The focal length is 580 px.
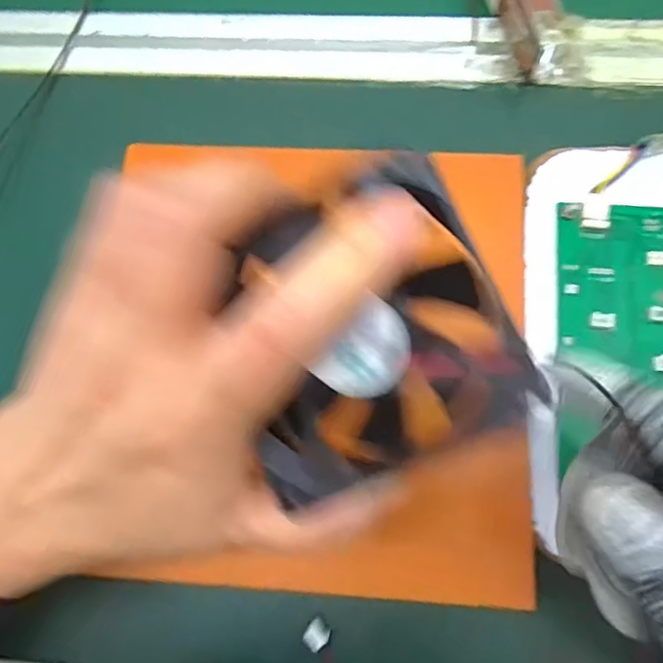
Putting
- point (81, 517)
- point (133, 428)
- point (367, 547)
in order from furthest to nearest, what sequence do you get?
1. point (367, 547)
2. point (81, 517)
3. point (133, 428)

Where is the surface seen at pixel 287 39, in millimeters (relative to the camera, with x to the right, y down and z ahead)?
(-27, -176, 335)

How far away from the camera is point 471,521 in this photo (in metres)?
0.253

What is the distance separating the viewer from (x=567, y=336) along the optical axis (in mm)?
265

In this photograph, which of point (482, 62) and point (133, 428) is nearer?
point (133, 428)

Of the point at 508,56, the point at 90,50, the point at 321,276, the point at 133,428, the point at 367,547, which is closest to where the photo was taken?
the point at 321,276

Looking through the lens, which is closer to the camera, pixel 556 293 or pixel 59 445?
pixel 59 445

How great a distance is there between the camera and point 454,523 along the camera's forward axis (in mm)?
254

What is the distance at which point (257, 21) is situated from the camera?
340 mm

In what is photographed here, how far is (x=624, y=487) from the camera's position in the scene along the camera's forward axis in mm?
161

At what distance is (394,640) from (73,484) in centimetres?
18.8

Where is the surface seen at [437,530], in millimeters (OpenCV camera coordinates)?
(45, 83, 255)

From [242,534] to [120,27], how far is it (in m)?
0.306

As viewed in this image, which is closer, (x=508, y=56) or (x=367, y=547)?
(x=367, y=547)

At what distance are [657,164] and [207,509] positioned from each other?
25.5 centimetres

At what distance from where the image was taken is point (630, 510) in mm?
159

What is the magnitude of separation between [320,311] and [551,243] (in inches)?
7.09

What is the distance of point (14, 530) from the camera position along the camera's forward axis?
0.596 feet

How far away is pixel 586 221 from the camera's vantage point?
0.268 metres

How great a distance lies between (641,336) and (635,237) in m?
0.047

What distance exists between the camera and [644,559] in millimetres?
160

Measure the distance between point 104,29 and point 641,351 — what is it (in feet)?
1.122

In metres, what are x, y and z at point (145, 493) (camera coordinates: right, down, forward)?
(-0.050, 0.043, 0.164)
